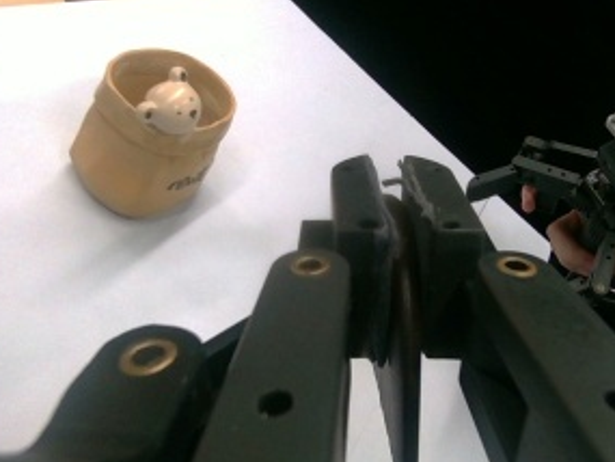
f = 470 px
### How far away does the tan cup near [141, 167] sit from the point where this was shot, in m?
0.267

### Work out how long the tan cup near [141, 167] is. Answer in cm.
10.7

